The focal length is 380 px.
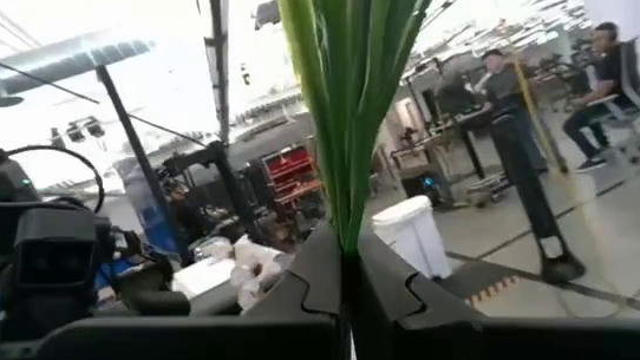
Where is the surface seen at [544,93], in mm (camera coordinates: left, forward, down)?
(-2405, 4137, -926)

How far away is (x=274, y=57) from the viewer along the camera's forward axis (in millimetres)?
4187

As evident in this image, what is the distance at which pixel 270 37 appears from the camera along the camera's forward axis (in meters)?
4.14

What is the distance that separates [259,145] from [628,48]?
3.91 meters

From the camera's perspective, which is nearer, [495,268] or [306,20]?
[306,20]

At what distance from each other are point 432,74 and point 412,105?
15.78 inches

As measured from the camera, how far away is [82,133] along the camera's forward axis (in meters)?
3.60

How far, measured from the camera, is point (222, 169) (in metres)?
1.26

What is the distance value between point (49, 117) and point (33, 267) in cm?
408.4

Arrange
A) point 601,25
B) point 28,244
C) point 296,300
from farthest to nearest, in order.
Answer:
point 601,25 > point 28,244 > point 296,300

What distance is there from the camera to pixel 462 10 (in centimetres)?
421.1

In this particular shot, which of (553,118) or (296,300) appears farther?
(553,118)

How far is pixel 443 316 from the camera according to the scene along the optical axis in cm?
5.9

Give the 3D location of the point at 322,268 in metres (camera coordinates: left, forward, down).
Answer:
(0.000, 0.075, 0.017)

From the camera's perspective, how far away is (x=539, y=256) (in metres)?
2.67

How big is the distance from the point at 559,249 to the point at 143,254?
255.6cm

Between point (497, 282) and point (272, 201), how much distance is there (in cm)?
236.2

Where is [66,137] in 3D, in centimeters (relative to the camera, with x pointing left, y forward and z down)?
(246.5, 356.9, -41.4)

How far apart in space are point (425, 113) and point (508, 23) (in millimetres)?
1271

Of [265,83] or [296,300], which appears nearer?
[296,300]

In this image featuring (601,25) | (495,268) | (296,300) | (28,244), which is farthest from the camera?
(601,25)

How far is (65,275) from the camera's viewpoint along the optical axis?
0.850ft

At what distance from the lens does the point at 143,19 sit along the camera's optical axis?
313.1 centimetres
